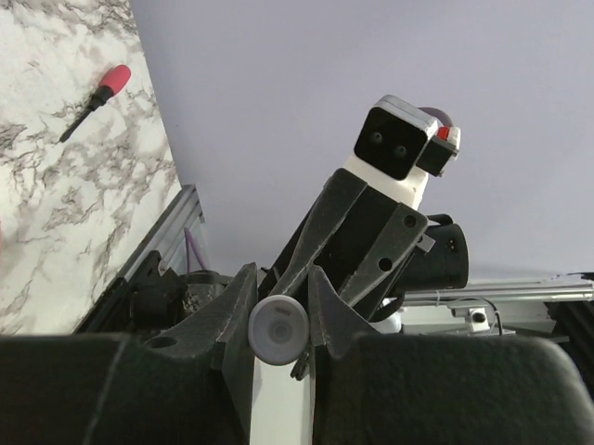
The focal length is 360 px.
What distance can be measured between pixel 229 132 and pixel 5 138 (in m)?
0.389

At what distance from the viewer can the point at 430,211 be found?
2.425ft

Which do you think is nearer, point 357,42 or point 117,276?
point 117,276

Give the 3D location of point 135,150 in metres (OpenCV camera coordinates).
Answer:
(-0.247, -0.114, 0.542)

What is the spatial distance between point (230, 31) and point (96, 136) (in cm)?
28.1

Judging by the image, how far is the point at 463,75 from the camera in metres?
0.595

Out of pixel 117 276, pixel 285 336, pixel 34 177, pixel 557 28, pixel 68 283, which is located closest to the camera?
pixel 285 336

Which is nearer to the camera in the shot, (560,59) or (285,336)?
(285,336)

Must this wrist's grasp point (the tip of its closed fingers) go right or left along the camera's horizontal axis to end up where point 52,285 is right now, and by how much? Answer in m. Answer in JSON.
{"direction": "left", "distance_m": 0.247}

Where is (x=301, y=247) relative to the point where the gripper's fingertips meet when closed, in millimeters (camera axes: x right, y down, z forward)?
(7, -8, 49)

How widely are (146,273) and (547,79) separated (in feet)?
2.321

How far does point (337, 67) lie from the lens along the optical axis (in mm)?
603

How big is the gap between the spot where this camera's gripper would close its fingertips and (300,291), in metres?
0.045

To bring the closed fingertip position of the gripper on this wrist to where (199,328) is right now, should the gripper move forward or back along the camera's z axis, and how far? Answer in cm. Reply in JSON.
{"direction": "back", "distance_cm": 6.8}

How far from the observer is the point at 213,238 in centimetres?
81.6

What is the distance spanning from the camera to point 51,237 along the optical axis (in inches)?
14.65

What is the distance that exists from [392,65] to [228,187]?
37.9cm

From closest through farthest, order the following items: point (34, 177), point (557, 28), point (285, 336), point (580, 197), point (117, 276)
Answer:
point (285, 336), point (34, 177), point (117, 276), point (557, 28), point (580, 197)

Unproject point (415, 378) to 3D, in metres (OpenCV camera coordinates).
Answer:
(0.010, 0.013, 0.031)

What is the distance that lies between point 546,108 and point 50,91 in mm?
725

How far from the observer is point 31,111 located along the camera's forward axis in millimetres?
353

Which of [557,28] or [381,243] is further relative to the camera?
[557,28]

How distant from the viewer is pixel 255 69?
0.614 metres

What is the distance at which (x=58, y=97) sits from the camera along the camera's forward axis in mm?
390

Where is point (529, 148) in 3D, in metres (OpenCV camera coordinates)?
(0.416, -0.142, 0.654)

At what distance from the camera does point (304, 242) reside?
201 mm

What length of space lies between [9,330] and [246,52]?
0.502m
